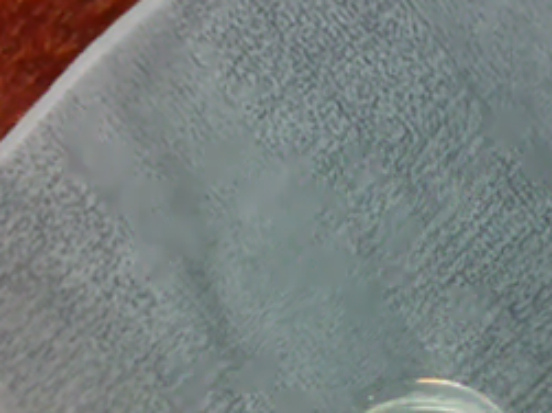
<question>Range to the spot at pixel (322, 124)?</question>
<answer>Approximately 0.35 meters</answer>
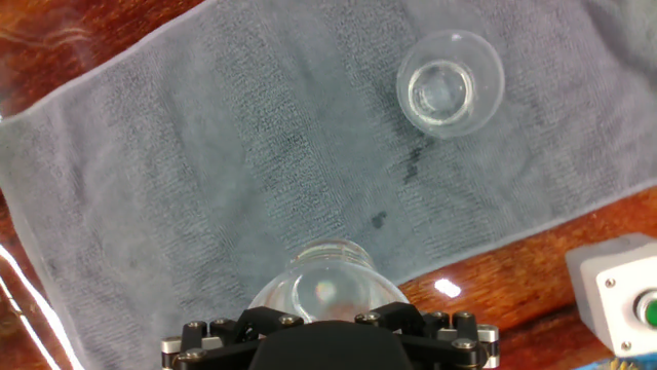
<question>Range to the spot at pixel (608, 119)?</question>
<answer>Approximately 0.41 meters</answer>
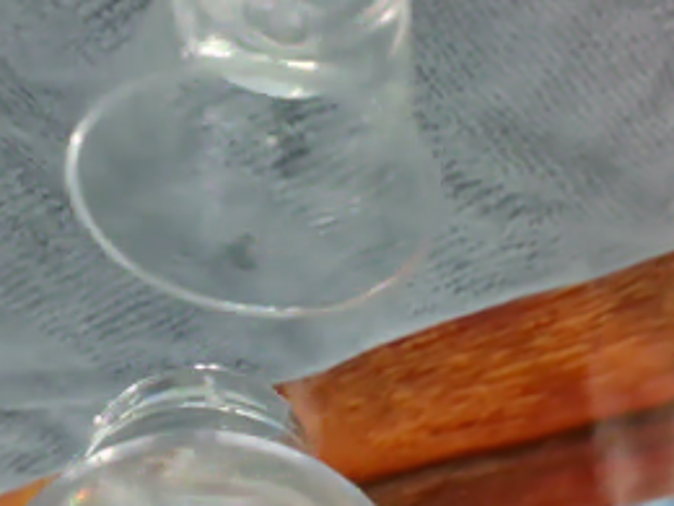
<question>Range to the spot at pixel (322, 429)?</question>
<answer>Approximately 0.48 meters</answer>
